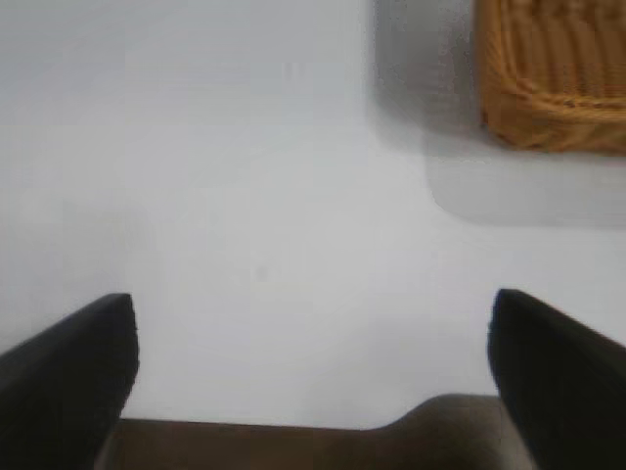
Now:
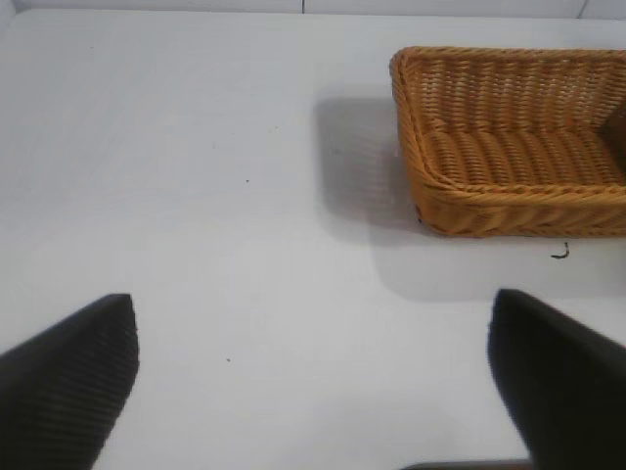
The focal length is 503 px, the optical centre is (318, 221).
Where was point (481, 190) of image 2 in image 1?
[570, 103]
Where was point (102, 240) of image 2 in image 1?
[128, 123]
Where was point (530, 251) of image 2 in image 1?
[607, 173]
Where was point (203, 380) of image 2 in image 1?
[234, 286]
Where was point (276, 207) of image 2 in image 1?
[320, 98]
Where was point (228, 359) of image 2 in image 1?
[260, 267]
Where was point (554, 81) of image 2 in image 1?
out of view
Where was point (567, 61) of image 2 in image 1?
out of view
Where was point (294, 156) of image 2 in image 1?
[346, 36]
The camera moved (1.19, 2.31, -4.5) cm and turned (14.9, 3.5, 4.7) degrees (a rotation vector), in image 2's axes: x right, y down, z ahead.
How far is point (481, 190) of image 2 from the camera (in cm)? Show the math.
Match in image 1: (570, 103)
Lens distortion: small
With the camera's turn undone = (570, 103) rotated by (-14.9, -3.5, -4.7) degrees = (521, 219)
Parallax in x = 521 - 481 = 40 px
Pixels from centre = 521 - 318 = 203 px
Depth = (focal length × move right - pixels from centre × move ahead) / parallax = (503 × 1.19 - 203 × (-4.5)) / 40 = (598.57 - (-913.5)) / 40 = 1512.07 / 40 = 37.8 cm
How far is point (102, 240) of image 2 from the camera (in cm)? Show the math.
Match in image 1: (128, 123)
Lens distortion: small
With the camera's turn undone = (128, 123) rotated by (-14.9, -3.5, -4.7) degrees = (92, 272)
Parallax in y = 272 - 240 = 32 px
Pixels from centre = 272 - 221 = 51 px
Depth = (focal length × move down - pixels from centre × move ahead) / parallax = (503 × 2.31 - 51 × (-4.5)) / 32 = (1161.93 - (-229.5)) / 32 = 1391.43 / 32 = 43.5 cm
